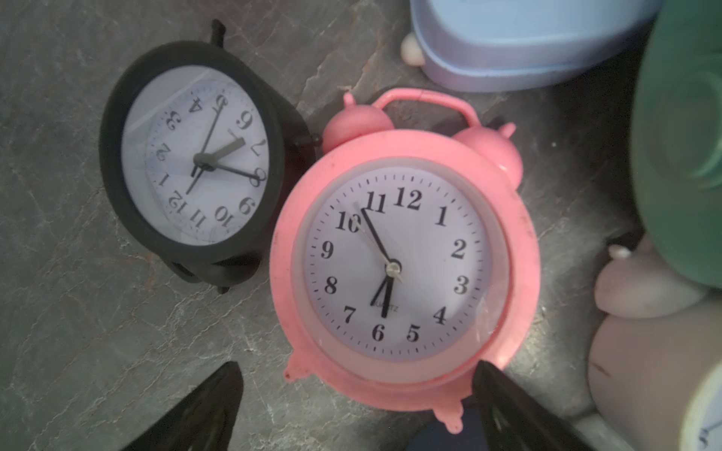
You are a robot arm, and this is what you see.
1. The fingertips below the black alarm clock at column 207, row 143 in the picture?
yes
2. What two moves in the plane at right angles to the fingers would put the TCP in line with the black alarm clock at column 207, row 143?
66 mm left, 69 mm up
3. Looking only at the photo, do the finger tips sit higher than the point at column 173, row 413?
yes
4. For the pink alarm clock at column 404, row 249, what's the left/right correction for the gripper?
18 mm right
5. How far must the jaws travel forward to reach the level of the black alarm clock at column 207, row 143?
51 mm
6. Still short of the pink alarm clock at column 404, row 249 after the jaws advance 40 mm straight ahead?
no
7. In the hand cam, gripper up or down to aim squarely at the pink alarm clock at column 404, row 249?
up
